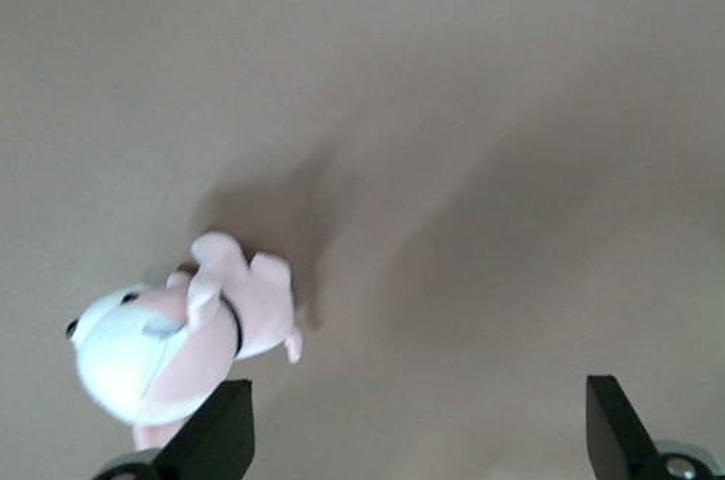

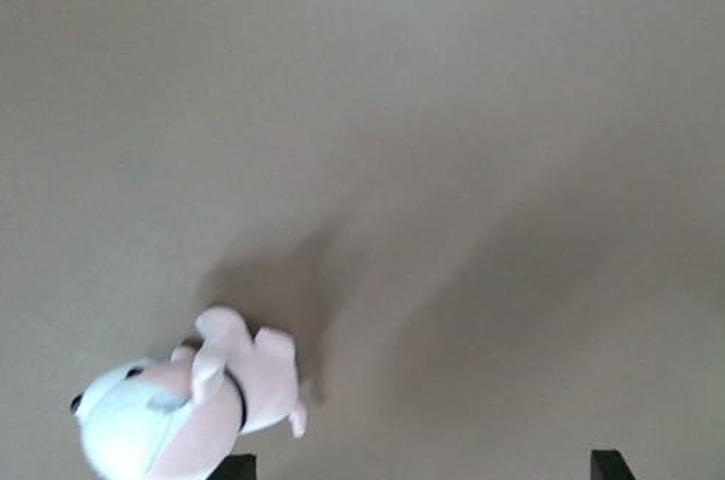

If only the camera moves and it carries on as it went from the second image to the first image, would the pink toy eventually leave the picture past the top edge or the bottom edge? the top edge
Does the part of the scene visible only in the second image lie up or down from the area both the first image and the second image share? up
